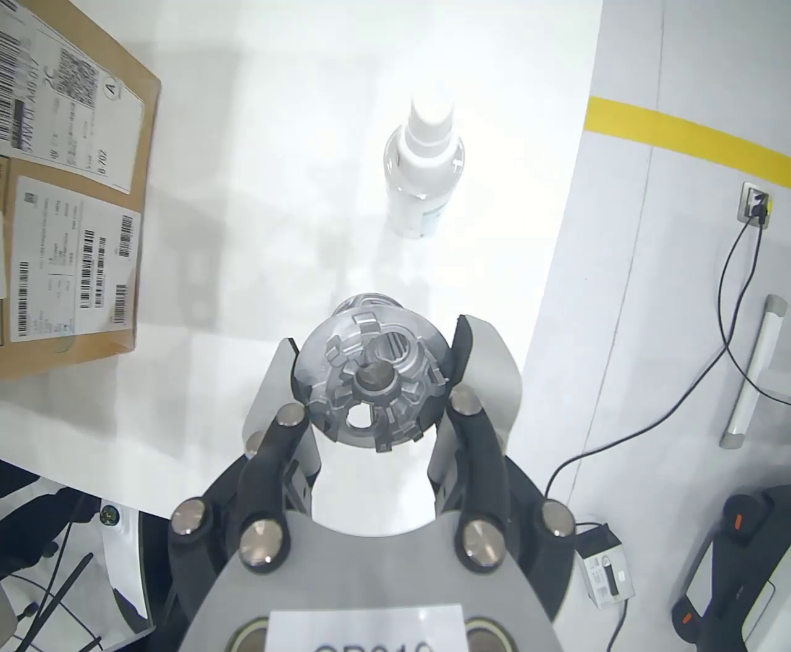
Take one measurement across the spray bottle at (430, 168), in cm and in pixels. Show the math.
Actual size ≈ 3.8 cm
Edge pixels: (385, 146), (458, 182)
Size in the image = √((458 − 385)² + (182 − 146)²) = 81 px
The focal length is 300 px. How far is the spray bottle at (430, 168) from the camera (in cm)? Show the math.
Distance = focal length × actual size / size in the image = 300 × 3.8 / 81 = 14.1 cm
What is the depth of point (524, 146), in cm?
22.1
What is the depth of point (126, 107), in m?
0.203
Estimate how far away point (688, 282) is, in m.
0.774
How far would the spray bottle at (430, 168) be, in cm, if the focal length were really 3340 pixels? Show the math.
Distance = focal length × actual size / size in the image = 3340 × 3.8 / 81 = 156.7 cm
